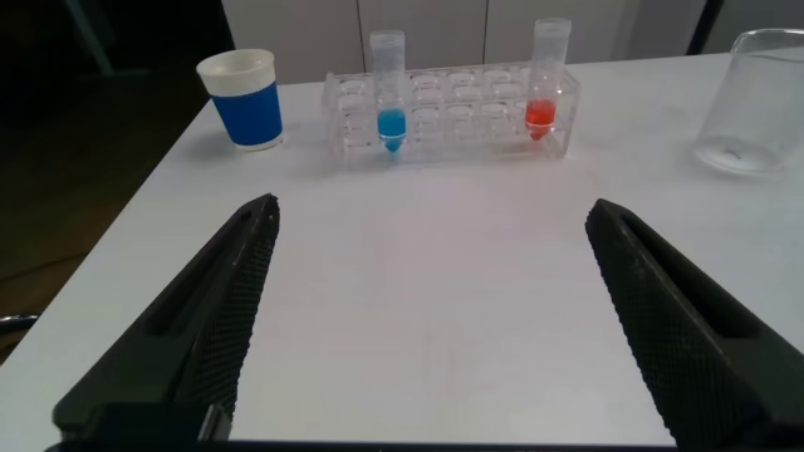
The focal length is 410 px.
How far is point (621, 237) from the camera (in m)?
0.098
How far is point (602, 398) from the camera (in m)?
0.223
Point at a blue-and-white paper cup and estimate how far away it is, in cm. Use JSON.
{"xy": [239, 74], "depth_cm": 39.3}
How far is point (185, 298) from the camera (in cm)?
8.0
